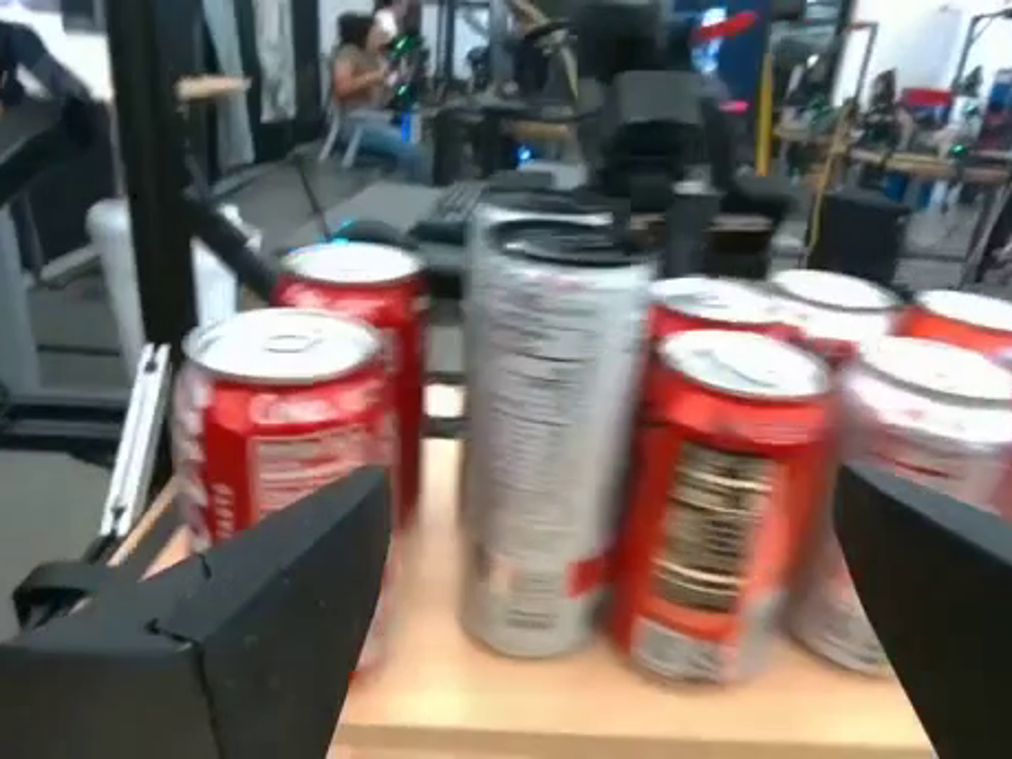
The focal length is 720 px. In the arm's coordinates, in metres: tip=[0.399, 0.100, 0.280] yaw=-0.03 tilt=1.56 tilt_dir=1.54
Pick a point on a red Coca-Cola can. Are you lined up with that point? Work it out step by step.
Red Coca-Cola can: pixel (283, 409)
Going straight down, the gripper lands: below the image
Offset right in the image: about -0.083 m
Offset up in the image: about 0.083 m
Image right, in the arm's axes = (cos(yaw), sin(yaw)) = (cos(-0.03), sin(-0.03)) = (1.000, -0.030)
Image up, in the arm's axes = (-sin(yaw), cos(yaw)) = (0.030, 1.000)
Move = offset right * image right + offset up * image up = -0.083 * (1.000, -0.030) + 0.083 * (0.030, 1.000) = (-0.081, 0.085) m
Goal = tip + move = (0.399, 0.100) + (-0.081, 0.085) = (0.318, 0.185) m
Length of the move = sqrt((-0.081)^2 + 0.085^2) = 0.117 m
Lined up (within 0.02 m)? 0.117 >= 0.02, so no
